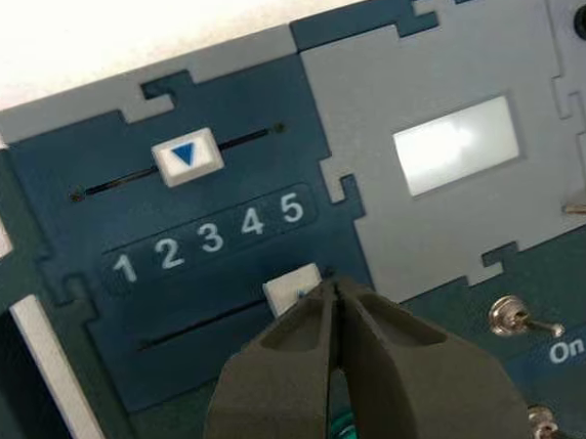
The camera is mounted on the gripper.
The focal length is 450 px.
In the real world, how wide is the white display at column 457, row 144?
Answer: 2.4 centimeters or so.
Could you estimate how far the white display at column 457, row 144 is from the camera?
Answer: It's about 16.8 centimeters away.
